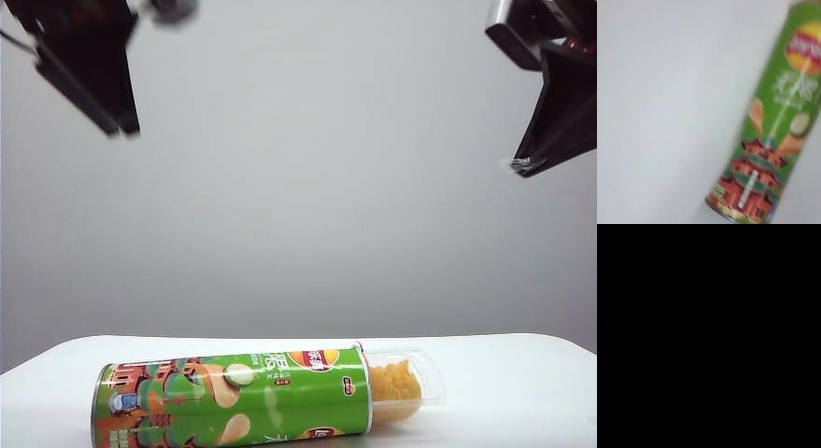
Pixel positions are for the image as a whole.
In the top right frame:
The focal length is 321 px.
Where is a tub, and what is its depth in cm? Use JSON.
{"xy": [783, 113], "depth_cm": 28.2}
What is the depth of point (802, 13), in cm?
28.5
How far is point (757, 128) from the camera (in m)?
0.288
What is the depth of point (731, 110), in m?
0.361
